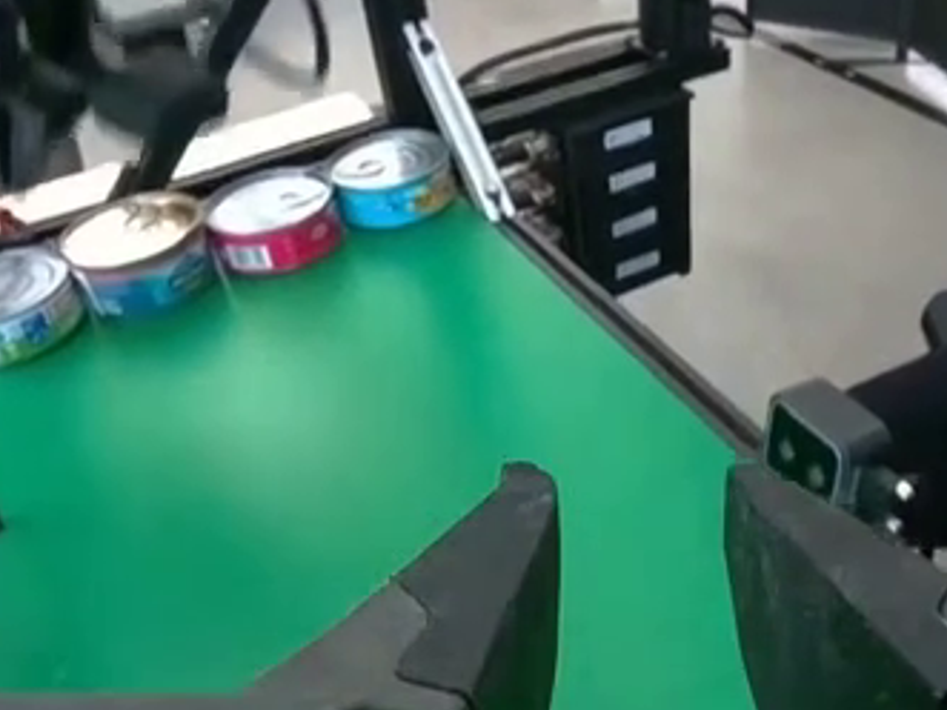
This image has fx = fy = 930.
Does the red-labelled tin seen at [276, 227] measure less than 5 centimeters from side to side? No
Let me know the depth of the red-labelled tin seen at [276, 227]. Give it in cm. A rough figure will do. 58 centimeters
